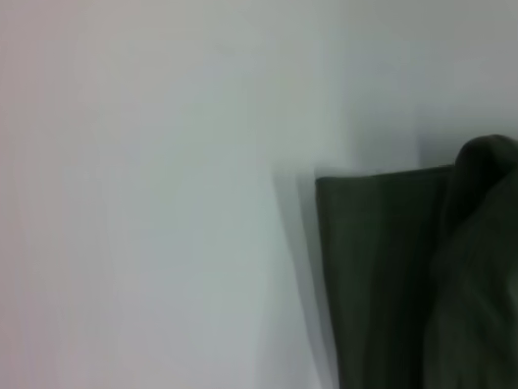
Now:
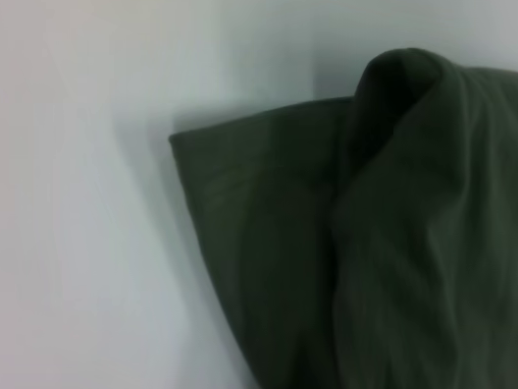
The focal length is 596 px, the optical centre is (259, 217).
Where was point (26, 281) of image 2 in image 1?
[219, 324]
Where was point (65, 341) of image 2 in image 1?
[246, 368]
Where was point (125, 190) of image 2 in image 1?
[280, 255]
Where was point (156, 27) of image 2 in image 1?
[297, 134]
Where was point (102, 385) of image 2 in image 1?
out of view
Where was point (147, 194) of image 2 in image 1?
[296, 257]
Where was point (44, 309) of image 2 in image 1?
[231, 345]
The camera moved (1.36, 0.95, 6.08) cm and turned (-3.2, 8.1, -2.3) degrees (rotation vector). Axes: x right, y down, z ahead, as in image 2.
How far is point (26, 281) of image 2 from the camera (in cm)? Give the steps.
Match in image 1: (219, 324)
Lens distortion: small
Without the rotation = (219, 324) rotated by (3.2, -8.1, 2.3) degrees = (130, 288)
Shift in x = 130 - 26 = 104 px
Pixels from centre = 130 - 259 = -129 px
Depth = (focal length · move right - pixels from centre · move ahead) / shift = (596 · 1.36 - (-129) · 6.08) / 104 = (810.56 - (-784.32)) / 104 = 1594.88 / 104 = 15.3 cm
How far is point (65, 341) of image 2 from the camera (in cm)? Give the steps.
Match in image 1: (246, 368)
Lens distortion: small
Without the rotation = (246, 368) rotated by (3.2, -8.1, 2.3) degrees = (156, 332)
Shift in x = 156 - 65 = 91 px
Pixels from centre = 156 - 259 = -103 px
Depth = (focal length · move right - pixels from centre · move ahead) / shift = (596 · 1.36 - (-103) · 6.08) / 91 = (810.56 - (-626.24)) / 91 = 1436.8 / 91 = 15.8 cm
